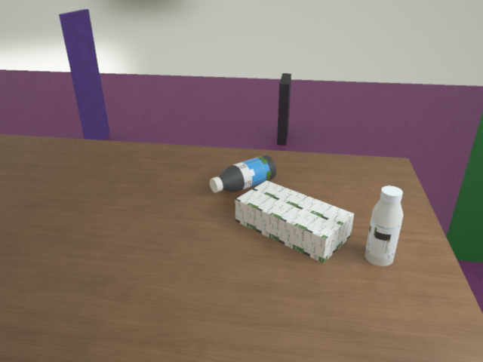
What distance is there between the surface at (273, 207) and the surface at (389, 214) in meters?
about 0.20 m
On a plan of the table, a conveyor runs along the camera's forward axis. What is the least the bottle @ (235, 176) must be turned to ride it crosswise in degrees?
about 36°
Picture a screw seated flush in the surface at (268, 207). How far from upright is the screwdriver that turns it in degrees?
about 0°
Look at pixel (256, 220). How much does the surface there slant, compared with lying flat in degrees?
about 90°
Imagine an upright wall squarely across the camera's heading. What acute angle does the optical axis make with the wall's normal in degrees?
about 28°
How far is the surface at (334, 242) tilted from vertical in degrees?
about 0°
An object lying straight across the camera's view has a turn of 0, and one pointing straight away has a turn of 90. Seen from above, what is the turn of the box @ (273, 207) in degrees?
about 40°
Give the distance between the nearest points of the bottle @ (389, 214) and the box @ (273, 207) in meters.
about 0.04 m
